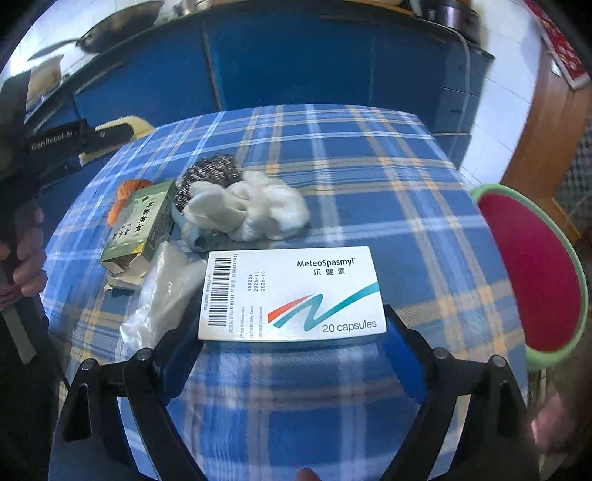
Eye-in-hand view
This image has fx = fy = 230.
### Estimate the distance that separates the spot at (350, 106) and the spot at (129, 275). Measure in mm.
375 millimeters

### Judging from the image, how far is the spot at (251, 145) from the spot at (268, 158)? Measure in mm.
45 millimeters

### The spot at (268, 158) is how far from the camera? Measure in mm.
226 millimeters

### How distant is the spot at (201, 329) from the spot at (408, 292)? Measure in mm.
119 millimeters

